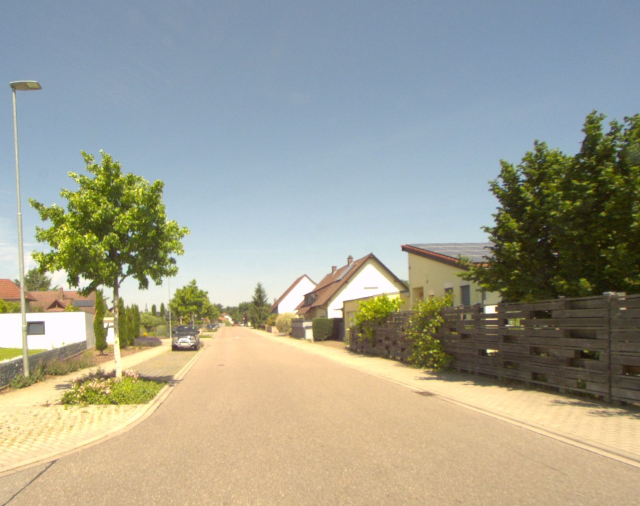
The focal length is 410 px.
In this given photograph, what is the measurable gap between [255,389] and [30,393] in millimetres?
5739

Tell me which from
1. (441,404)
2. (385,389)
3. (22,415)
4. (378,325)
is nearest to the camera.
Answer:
(22,415)

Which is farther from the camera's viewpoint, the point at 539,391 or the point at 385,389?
the point at 385,389

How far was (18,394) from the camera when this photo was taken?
833 cm

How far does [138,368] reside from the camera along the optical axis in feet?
47.9

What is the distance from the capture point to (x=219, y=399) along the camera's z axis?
28.2ft

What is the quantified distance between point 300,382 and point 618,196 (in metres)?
7.47

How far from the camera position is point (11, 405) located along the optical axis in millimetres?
7310

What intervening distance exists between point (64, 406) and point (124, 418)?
1537 mm

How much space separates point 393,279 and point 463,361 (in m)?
33.6

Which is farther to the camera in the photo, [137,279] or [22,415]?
[137,279]

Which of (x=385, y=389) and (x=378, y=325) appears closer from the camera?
(x=385, y=389)

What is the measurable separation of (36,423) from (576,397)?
994cm

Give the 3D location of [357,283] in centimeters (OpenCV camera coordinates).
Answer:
(342, 334, 4436)

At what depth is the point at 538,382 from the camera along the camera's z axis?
9430 mm

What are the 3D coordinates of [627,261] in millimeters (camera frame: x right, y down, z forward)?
(4989, 264, 8159)

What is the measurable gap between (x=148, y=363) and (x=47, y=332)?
1157 centimetres

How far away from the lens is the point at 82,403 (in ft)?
23.7

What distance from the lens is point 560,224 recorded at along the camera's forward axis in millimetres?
8645

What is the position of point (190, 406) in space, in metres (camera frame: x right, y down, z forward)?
(-2.75, 3.19, 7.93)

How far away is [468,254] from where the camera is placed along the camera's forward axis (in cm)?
2159

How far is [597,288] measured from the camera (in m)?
8.87

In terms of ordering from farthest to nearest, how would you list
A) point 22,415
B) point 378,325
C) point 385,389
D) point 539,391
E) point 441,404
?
1. point 378,325
2. point 385,389
3. point 539,391
4. point 441,404
5. point 22,415
